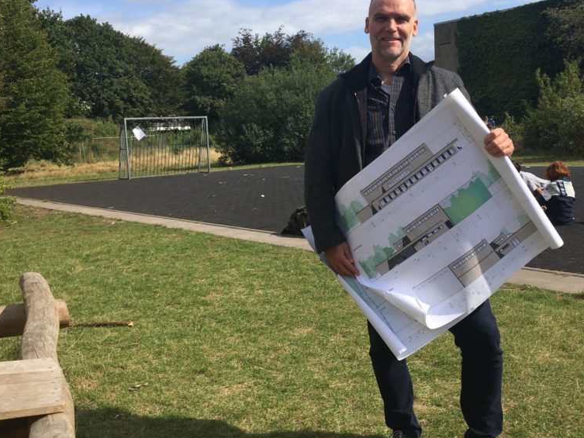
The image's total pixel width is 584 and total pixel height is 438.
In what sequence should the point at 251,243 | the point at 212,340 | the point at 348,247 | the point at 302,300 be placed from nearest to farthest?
the point at 348,247 → the point at 212,340 → the point at 302,300 → the point at 251,243

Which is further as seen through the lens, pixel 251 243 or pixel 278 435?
pixel 251 243

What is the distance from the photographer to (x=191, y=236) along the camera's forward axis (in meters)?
9.83

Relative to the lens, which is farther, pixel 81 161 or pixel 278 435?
pixel 81 161

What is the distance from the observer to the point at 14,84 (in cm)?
2846

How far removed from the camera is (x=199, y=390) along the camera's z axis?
4085mm

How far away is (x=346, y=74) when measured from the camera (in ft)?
9.29

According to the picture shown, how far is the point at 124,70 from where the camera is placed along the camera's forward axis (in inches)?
2524

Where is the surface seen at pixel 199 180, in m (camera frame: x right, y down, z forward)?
(-3.39, -1.43, 23.44)

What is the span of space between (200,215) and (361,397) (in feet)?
30.7

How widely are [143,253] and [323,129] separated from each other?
612cm

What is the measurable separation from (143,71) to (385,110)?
68766 millimetres

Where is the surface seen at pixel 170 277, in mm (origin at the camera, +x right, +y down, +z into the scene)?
(-1361, 649, 7154)

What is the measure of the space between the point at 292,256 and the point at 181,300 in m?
2.11

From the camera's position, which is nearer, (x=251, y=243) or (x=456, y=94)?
(x=456, y=94)

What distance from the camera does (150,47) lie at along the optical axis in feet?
225

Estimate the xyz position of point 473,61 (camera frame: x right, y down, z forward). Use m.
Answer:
(10.89, -9.45, 37.92)

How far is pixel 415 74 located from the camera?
111 inches

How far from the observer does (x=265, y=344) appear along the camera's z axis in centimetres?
484

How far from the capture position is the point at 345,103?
2.83 metres

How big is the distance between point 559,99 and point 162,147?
17528 millimetres

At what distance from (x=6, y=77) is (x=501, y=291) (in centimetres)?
2746

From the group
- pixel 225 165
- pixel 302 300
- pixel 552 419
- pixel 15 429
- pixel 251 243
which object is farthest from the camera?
pixel 225 165
